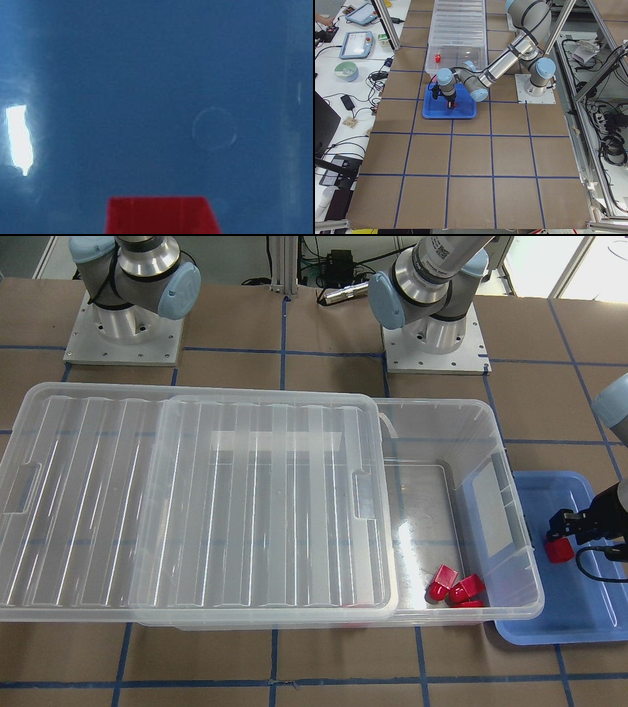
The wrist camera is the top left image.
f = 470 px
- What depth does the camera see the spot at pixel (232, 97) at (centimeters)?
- 16.8 cm
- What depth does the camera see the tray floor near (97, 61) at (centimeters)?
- 15.8 cm
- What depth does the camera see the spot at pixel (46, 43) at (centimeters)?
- 15.5 cm
